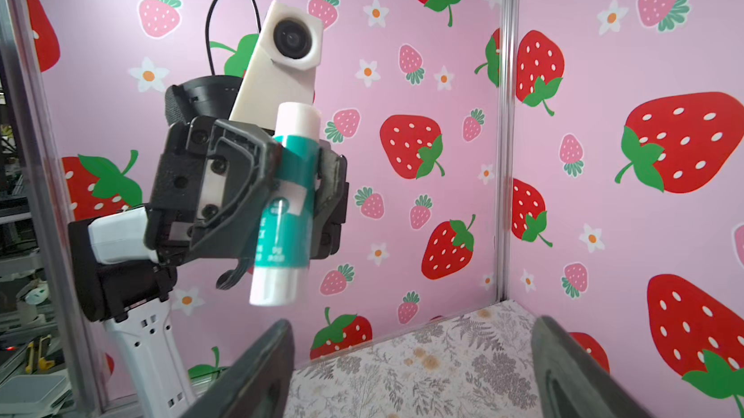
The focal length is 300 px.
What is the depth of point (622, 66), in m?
0.58
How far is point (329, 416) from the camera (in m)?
0.58
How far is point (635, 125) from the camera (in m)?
0.57
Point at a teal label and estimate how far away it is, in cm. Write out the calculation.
Position in the image: (283, 250)
Edges: (281, 267), (298, 137)
Size in pixels = √((298 - 281)² + (267 - 137)²) = 131 px
Real size ≈ 4.9 cm
Distance from the camera = focal length · real size / size in pixels = 300 · 4.9 / 131 = 11.2 cm
